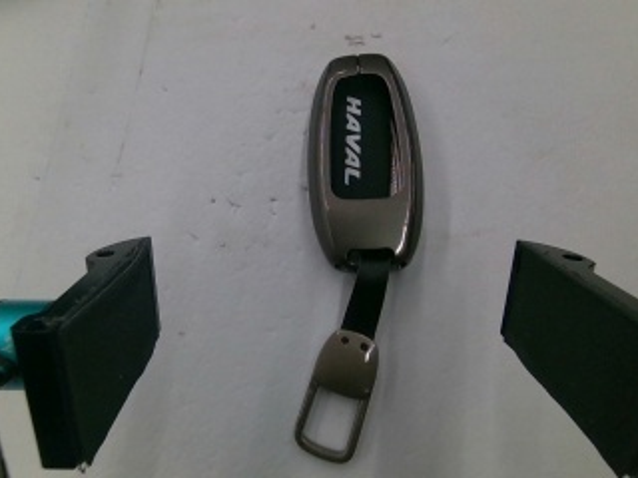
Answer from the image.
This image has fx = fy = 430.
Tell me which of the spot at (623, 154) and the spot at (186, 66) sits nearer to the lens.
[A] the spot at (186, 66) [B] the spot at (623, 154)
B
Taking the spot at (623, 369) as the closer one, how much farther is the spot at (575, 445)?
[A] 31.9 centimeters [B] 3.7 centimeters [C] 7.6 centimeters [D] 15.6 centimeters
C
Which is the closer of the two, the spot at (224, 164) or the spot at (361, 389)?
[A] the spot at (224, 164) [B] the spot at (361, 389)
B
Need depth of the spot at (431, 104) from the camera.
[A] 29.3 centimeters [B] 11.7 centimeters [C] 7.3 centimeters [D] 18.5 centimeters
D
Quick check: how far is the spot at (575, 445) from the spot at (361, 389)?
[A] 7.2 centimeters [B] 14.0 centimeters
A
